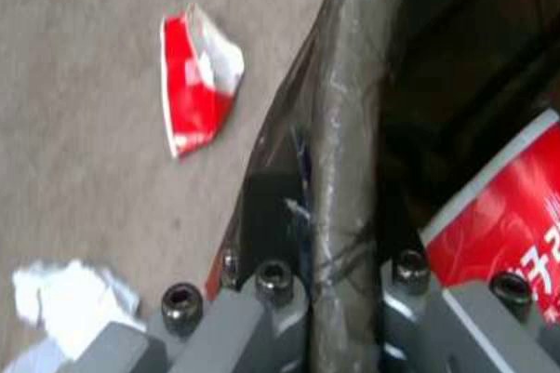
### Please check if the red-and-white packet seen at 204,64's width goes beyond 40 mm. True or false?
True.

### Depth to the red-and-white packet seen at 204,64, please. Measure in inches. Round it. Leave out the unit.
22

